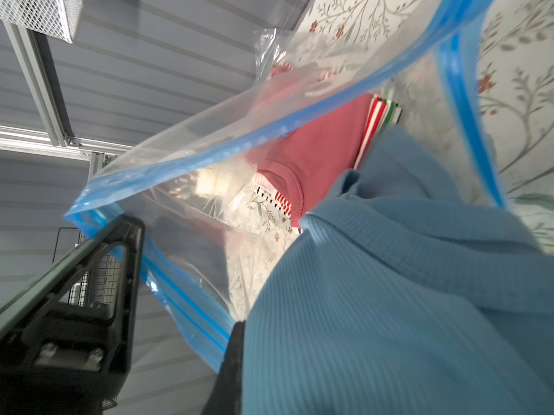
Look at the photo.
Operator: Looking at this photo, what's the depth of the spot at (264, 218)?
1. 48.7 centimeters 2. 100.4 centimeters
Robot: 1.
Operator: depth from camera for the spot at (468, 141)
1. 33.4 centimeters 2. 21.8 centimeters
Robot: 2.
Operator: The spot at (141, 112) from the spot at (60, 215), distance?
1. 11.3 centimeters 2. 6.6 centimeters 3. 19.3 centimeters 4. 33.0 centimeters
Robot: 4.
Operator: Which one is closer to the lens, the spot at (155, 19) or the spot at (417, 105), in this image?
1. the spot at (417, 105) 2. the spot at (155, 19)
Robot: 1.
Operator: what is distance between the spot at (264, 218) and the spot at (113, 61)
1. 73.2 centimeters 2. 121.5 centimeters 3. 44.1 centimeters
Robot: 3.
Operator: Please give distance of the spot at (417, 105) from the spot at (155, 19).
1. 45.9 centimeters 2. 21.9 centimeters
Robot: 1.
